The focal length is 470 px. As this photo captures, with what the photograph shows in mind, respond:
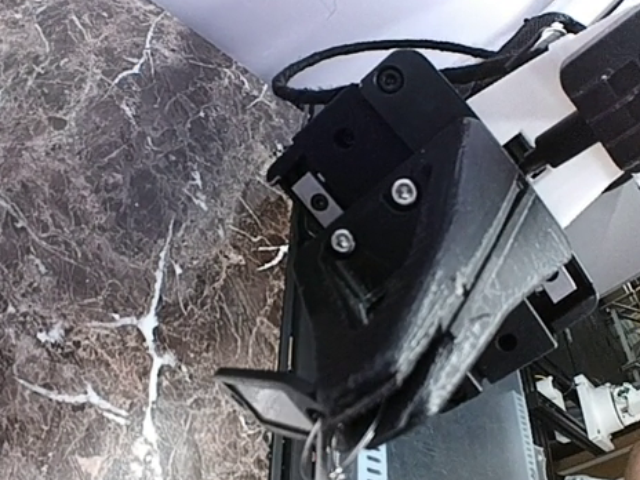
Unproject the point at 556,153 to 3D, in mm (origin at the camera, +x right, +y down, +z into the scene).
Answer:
(68, -26, 124)

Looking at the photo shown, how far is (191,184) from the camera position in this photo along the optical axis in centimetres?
40.4

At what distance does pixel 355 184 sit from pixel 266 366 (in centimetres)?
25.2

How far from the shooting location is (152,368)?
0.28 metres

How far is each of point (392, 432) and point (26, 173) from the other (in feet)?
1.04

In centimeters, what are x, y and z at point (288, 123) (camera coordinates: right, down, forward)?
(-3.9, -15.0, 59.6)

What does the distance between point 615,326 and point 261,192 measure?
7095 millimetres

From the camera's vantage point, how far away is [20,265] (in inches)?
9.87

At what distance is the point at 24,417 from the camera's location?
0.678 ft

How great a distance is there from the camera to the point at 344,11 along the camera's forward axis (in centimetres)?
60.4

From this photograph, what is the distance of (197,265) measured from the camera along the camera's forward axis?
0.36m

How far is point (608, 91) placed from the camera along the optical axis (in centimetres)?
10.0

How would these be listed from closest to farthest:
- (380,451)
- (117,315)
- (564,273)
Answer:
1. (564,273)
2. (117,315)
3. (380,451)

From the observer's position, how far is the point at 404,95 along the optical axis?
12.3 centimetres

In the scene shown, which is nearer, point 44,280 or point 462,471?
point 44,280

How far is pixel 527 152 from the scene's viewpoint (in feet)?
0.43

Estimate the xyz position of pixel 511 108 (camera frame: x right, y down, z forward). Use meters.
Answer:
(0.059, -0.041, 0.135)

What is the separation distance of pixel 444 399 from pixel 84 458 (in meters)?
0.23

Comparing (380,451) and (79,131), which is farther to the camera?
(380,451)

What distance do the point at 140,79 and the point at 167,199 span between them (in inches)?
5.79

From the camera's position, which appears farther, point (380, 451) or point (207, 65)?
point (207, 65)

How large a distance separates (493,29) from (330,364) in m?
0.68

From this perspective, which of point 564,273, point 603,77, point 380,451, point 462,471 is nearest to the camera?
point 603,77
